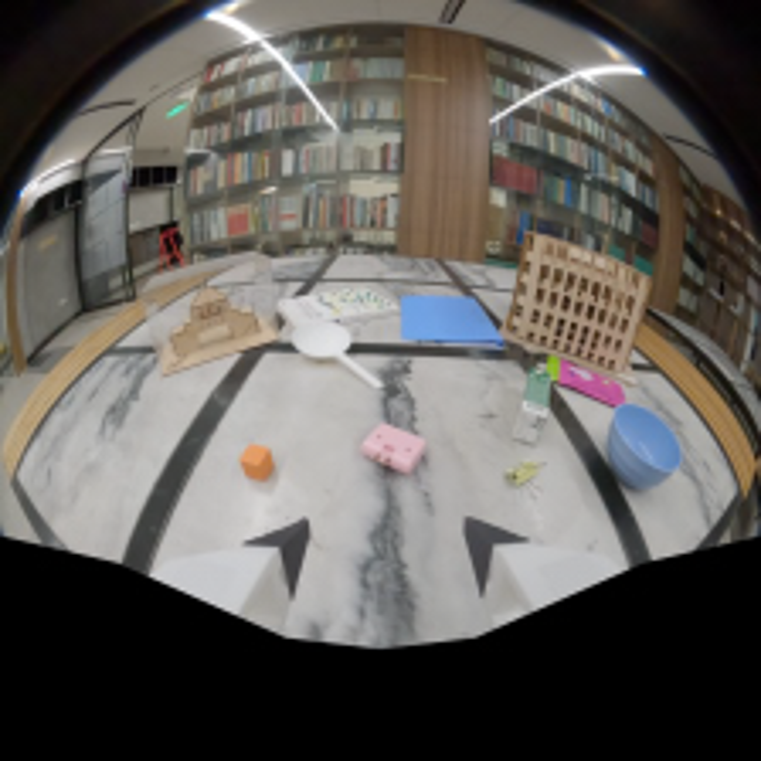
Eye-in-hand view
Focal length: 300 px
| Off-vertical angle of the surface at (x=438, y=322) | 88° |
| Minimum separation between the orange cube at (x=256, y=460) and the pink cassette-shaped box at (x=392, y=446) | 103 mm |
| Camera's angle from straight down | 57° |
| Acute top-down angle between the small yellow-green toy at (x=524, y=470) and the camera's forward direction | 66° |
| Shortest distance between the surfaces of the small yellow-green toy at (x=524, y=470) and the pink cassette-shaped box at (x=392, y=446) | 104 mm |
